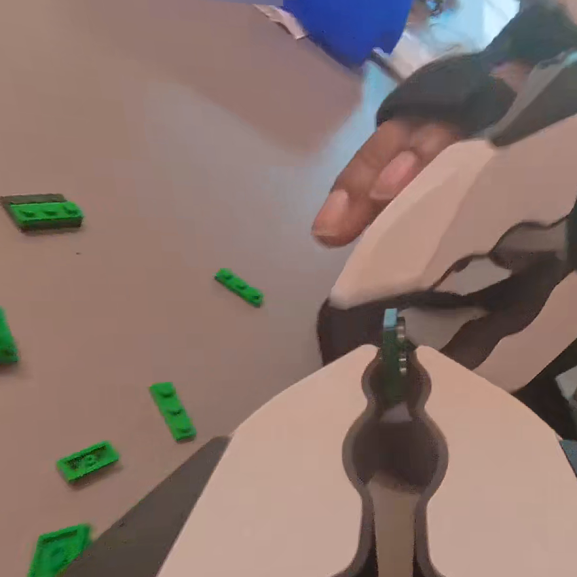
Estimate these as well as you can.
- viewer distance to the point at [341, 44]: 574 mm
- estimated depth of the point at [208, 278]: 273 mm
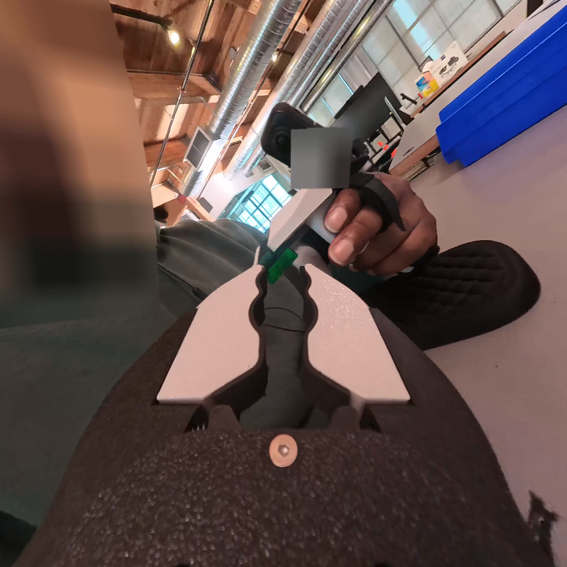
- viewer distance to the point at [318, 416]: 219 mm
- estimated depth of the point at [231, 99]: 3453 mm
